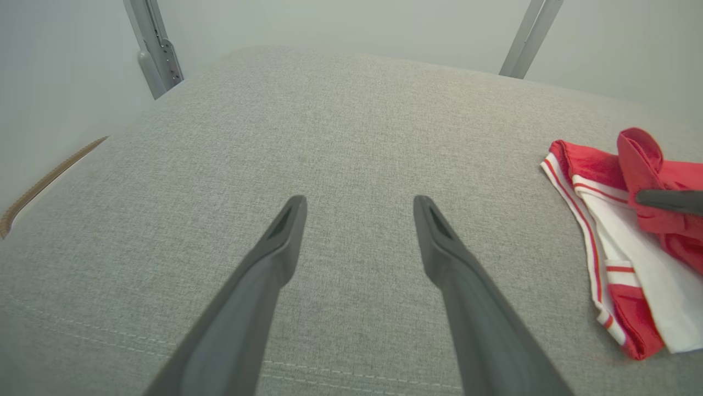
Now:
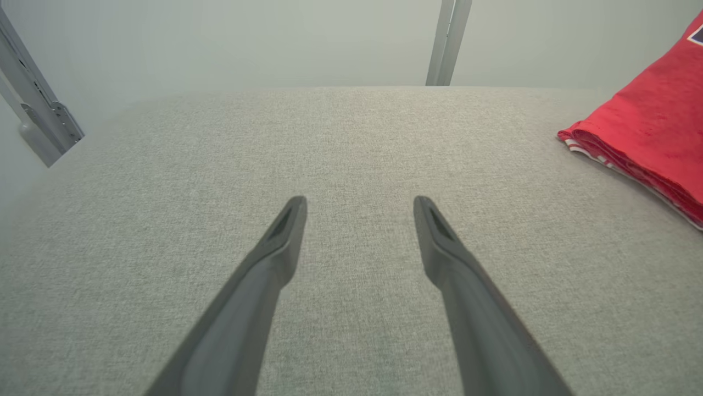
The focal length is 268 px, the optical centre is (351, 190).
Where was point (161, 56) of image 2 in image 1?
[261, 11]
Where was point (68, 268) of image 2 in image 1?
[220, 140]
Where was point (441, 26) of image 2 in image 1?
[529, 14]
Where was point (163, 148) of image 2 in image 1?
[281, 76]
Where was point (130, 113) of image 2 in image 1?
[247, 49]
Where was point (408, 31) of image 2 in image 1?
[495, 15]
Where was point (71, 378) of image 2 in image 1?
[229, 204]
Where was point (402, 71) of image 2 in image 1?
[479, 55]
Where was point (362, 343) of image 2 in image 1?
hidden
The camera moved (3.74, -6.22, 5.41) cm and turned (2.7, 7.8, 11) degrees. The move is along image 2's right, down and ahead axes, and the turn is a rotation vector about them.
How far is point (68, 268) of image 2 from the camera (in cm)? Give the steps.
Same point in image 1: (220, 140)
Lens distortion: too large to triangulate
Estimated depth ~ 17.4 cm
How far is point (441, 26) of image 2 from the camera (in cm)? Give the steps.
Same point in image 1: (529, 14)
Lens distortion: small
Without the rotation = (529, 14) rotated by (-2.7, -7.8, -11) degrees = (445, 18)
Disparity in y = 18 - 26 = -8 px, too small to triangulate
Estimated depth ~ 64.4 cm
